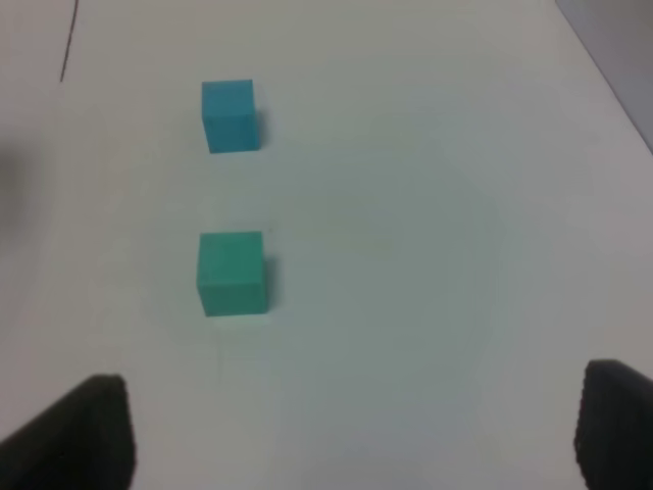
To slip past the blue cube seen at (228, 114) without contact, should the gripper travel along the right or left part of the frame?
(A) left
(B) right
(B) right

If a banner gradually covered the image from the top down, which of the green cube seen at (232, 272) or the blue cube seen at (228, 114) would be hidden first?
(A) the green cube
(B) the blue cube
(B) the blue cube

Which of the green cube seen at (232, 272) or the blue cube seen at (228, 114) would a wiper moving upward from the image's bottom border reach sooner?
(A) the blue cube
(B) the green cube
(B) the green cube

